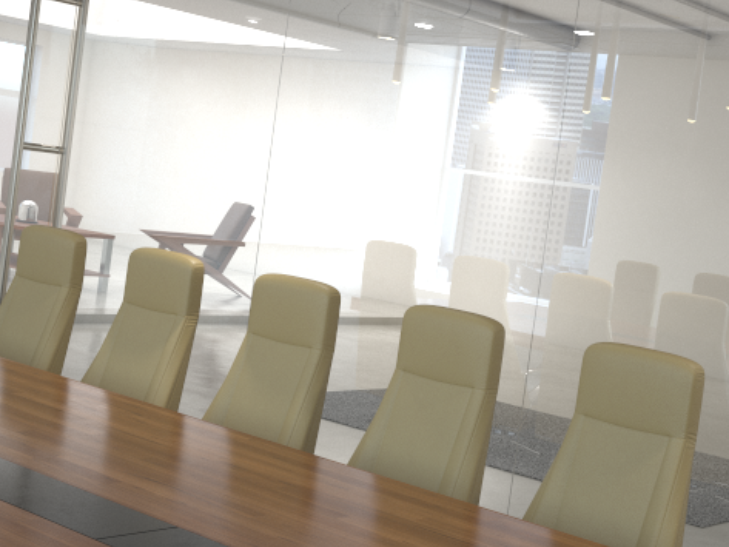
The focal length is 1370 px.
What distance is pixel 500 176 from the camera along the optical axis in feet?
22.9

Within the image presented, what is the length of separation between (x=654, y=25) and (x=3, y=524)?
13.8 ft

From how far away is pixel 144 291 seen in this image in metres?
6.03

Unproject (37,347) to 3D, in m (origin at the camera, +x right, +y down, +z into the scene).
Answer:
(-1.49, 0.34, 6.37)

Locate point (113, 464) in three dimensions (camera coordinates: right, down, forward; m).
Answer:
(-0.74, 0.57, 4.11)

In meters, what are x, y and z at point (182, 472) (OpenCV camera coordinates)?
(-0.54, 0.59, 4.13)

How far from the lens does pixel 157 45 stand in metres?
8.76

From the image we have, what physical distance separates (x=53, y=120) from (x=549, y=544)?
648 cm

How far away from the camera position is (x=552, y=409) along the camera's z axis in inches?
265

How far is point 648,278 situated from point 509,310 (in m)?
0.81

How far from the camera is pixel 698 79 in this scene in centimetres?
626

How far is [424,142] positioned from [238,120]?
1452 millimetres

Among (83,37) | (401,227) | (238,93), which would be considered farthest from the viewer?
(83,37)

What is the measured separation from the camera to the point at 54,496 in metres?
3.67

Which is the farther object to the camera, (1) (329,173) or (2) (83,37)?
(2) (83,37)

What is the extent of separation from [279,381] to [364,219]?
7.52 feet

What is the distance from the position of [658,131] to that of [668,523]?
2617 mm

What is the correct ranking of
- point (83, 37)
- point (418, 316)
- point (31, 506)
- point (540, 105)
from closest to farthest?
1. point (31, 506)
2. point (418, 316)
3. point (540, 105)
4. point (83, 37)

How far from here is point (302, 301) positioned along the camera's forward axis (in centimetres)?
541

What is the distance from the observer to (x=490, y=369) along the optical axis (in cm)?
484

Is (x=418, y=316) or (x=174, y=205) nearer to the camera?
(x=418, y=316)

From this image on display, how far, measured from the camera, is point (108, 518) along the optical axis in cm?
352

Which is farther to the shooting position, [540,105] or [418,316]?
[540,105]
